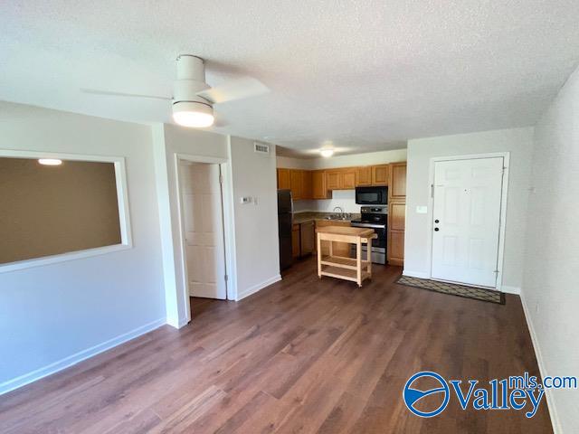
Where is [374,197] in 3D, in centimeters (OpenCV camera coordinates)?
(184, -42, 555)

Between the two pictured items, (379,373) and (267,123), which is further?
(267,123)

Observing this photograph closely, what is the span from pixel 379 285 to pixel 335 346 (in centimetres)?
186

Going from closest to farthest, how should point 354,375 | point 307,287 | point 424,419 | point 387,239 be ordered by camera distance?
1. point 424,419
2. point 354,375
3. point 307,287
4. point 387,239

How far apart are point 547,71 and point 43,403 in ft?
14.9

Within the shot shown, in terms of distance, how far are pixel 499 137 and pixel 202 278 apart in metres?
4.82

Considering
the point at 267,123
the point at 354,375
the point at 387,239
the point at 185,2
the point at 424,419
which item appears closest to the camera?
the point at 185,2

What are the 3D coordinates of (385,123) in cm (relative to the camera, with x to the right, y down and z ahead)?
(118, -115, 312)

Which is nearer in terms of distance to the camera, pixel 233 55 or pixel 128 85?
pixel 233 55

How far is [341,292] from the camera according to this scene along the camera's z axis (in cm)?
399

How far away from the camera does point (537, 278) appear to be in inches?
103

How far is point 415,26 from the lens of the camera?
4.07 feet

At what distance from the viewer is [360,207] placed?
6133 mm

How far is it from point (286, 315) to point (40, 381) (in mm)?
2449

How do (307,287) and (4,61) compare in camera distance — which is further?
(307,287)

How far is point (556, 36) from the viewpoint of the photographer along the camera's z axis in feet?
4.42

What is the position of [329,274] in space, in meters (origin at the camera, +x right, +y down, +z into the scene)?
(0.71, 1.01, 4.46)

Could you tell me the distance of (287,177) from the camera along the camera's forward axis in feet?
18.8

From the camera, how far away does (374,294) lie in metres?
3.86

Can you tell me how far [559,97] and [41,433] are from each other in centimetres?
480

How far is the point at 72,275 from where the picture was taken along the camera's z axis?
2.50 meters

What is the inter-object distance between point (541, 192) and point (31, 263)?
16.4ft

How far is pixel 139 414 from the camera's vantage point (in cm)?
192
